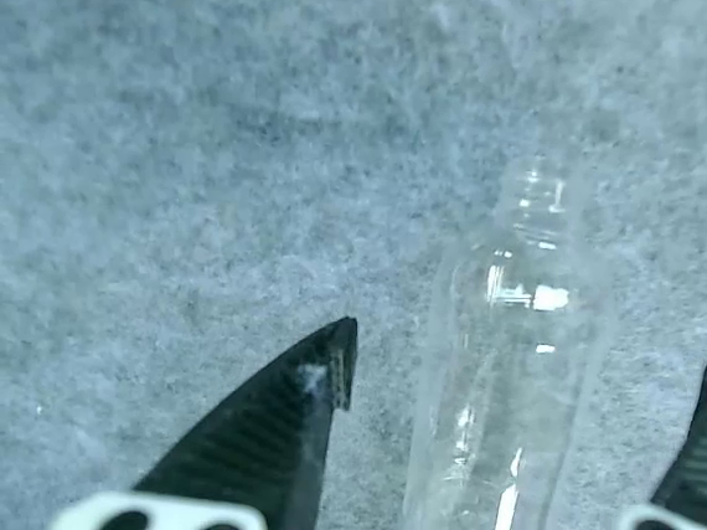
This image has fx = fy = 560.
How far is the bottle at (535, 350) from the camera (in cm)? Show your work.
Real size ≈ 5.0 cm
Edge pixels: (427, 337), (599, 359)
Size in the image = sqrt((599 - 427)^2 + (359 - 337)^2) = 173 px
Depth = focal length * real size / size in the image = 560 * 5.0 / 173 = 16.2 cm
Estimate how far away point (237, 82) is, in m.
0.13
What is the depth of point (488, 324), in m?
0.16
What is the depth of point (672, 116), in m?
0.13
